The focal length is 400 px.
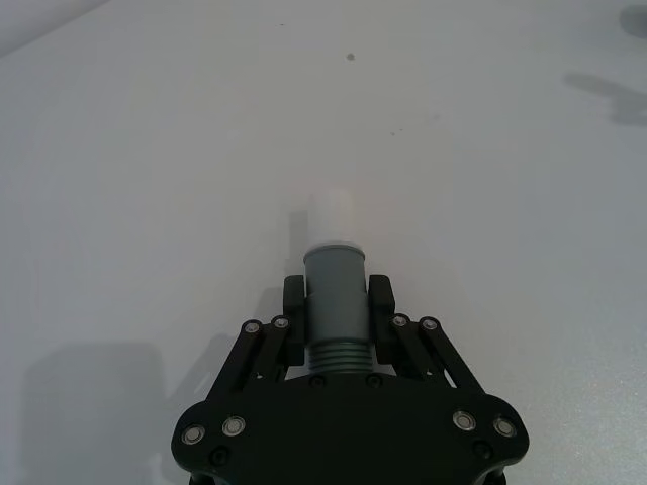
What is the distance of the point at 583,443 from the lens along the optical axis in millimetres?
134

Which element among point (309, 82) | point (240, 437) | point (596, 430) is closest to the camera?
point (240, 437)

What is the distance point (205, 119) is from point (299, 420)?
7.34 inches

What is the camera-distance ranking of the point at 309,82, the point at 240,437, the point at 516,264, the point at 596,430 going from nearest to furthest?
the point at 240,437
the point at 596,430
the point at 516,264
the point at 309,82

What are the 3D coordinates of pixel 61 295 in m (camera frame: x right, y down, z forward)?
(-0.120, 0.024, 0.181)

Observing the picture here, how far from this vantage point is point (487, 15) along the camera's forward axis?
10.34 inches

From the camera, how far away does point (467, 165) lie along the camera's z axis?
0.656ft

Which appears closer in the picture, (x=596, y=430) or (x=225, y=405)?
(x=225, y=405)

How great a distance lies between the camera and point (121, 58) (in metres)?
0.270

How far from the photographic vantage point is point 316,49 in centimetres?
25.7

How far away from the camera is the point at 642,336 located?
0.150m

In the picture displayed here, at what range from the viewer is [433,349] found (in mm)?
141

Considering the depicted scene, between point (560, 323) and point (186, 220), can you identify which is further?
point (186, 220)

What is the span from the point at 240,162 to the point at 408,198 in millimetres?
91

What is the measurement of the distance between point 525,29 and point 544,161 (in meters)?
0.111

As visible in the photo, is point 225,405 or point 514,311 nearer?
point 225,405

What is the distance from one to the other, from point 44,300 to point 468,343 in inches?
7.35

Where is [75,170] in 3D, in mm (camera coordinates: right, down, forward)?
(-138, -41, 219)

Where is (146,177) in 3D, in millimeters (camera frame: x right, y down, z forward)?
(-95, -36, 213)

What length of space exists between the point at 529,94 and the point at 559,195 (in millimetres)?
70

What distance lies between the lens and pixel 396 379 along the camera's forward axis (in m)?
0.115

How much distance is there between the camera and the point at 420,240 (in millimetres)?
181
